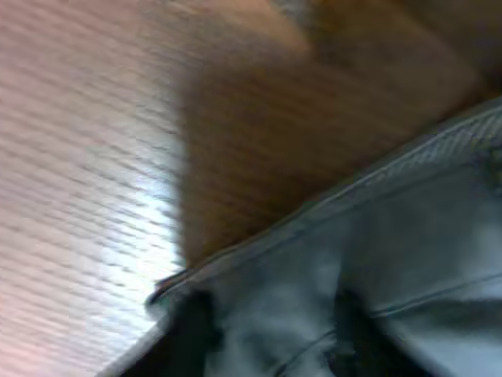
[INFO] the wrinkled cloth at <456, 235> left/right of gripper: right
